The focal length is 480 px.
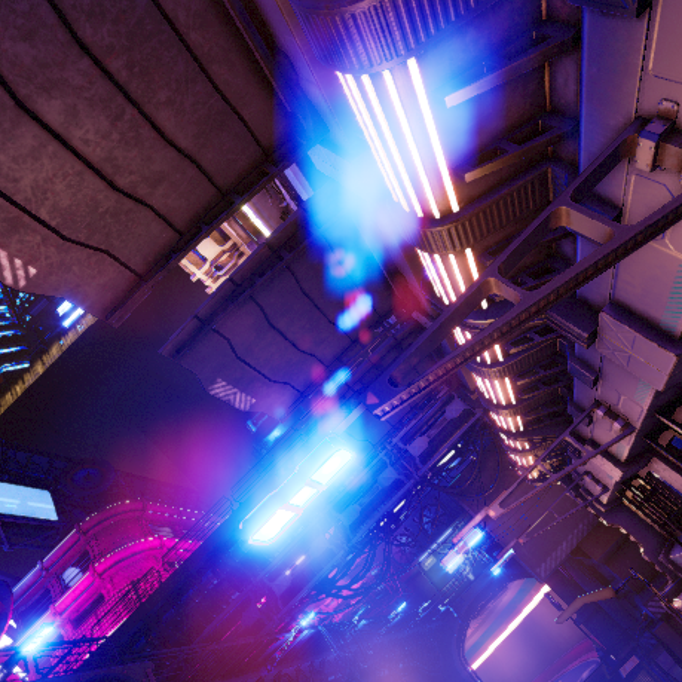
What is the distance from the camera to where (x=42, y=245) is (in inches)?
232

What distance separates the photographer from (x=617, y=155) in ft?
9.06

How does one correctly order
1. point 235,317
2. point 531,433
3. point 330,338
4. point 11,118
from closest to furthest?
point 11,118 → point 235,317 → point 531,433 → point 330,338

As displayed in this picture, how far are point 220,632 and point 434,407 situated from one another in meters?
16.5

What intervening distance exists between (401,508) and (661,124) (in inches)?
955

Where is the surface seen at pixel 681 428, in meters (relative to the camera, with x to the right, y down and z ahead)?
(4.18, 1.08, 5.78)

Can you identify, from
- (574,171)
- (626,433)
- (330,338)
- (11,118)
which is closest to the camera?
(574,171)

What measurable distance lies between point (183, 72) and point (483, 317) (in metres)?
4.55

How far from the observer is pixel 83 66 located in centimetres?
518

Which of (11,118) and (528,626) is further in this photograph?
(528,626)

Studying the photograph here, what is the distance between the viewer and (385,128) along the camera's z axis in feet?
10.8

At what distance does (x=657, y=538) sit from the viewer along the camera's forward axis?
11802mm

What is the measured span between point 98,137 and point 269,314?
4104mm

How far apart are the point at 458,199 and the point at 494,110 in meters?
0.72

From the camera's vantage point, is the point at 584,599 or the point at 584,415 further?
the point at 584,599

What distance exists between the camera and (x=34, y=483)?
4887 centimetres

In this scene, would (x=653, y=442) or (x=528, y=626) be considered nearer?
(x=653, y=442)

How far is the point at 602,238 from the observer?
262 centimetres

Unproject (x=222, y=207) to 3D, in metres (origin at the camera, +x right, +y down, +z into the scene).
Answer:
(-1.74, -1.95, 7.04)

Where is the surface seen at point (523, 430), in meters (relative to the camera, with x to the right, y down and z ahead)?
(3.62, 1.78, 9.34)

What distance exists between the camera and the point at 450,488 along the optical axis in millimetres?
23935

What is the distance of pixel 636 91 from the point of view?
2.60 meters

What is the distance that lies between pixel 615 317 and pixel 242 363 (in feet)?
21.7
